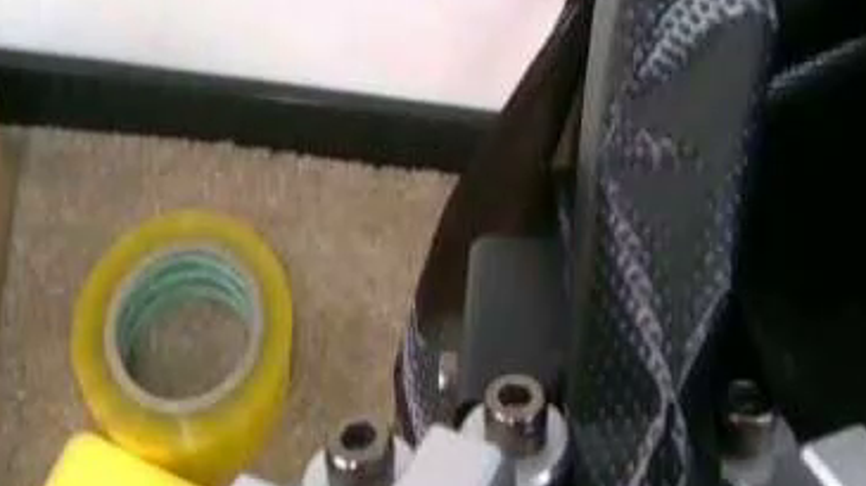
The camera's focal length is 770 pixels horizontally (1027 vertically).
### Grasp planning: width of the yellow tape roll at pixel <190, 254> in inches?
Around 5.0 inches across.

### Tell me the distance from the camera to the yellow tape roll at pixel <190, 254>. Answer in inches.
Maybe 18.7 inches.

